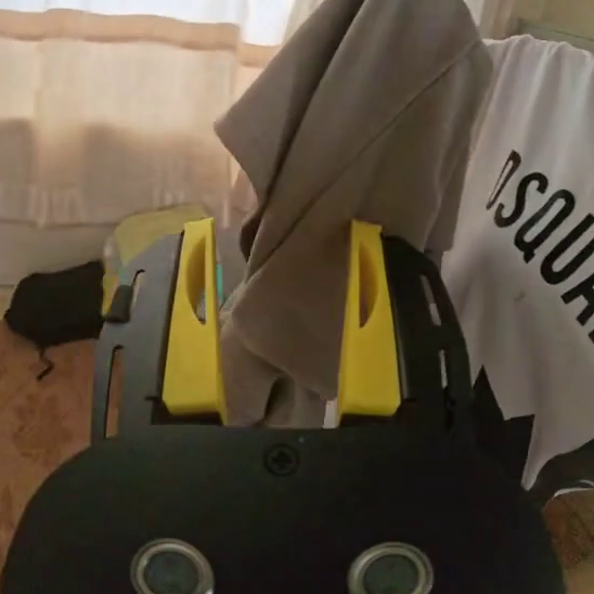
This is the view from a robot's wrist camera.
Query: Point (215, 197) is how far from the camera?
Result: 106.2 cm.
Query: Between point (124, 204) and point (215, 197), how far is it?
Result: 33.7 cm.
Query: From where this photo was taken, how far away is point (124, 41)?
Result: 61.5 cm.
